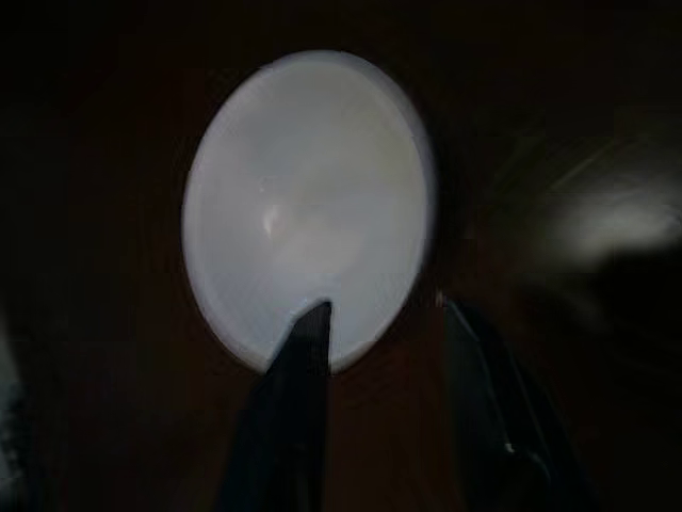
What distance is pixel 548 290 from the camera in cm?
17.1

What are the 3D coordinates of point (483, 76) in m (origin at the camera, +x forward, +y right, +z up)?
(0.185, 0.060, 0.076)

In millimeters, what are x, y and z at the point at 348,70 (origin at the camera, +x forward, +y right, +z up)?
(185, 2, 79)

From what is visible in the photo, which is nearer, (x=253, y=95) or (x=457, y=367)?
(x=457, y=367)

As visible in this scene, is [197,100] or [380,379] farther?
[197,100]

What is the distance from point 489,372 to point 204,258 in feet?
0.640

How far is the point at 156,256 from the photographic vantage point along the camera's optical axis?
1.071 ft

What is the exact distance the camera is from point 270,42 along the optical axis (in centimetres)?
25.5

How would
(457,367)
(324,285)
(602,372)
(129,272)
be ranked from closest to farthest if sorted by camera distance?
1. (457,367)
2. (602,372)
3. (324,285)
4. (129,272)

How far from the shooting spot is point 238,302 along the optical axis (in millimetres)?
235

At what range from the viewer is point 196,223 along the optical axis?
240 millimetres

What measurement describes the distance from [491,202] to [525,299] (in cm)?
4.2

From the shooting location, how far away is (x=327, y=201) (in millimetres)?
226

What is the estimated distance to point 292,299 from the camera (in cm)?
23.1

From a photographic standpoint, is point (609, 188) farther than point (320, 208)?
No

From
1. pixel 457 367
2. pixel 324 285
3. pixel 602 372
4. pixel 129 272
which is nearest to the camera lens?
pixel 457 367

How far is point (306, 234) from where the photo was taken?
9.23 inches

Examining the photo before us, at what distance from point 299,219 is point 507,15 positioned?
0.441 ft

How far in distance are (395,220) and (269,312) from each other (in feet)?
0.279

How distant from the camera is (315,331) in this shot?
91mm

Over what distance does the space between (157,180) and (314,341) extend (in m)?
0.277

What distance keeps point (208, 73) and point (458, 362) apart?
0.267m

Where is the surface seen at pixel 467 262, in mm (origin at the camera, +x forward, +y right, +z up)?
(186, 53, -4)
